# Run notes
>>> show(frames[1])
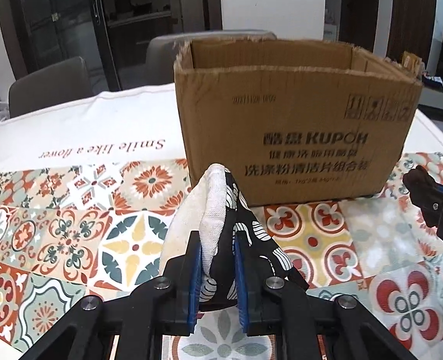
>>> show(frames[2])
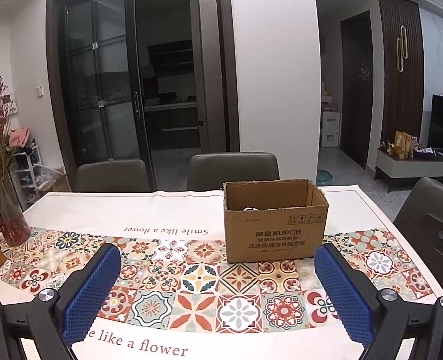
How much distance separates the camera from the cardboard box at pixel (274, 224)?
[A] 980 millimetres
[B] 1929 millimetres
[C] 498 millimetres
C
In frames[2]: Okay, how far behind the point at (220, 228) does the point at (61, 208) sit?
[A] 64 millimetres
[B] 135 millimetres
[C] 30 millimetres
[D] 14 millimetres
B
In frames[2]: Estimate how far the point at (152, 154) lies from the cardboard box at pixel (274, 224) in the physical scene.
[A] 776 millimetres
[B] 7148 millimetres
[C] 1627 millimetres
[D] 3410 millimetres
D
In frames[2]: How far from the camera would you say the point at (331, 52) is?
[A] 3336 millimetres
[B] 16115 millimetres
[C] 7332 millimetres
A
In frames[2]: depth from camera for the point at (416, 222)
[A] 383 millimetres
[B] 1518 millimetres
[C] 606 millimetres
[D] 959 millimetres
C
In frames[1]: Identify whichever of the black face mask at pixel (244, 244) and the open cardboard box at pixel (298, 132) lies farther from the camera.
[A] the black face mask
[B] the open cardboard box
B
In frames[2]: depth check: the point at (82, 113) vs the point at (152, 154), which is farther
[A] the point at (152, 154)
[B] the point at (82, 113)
A
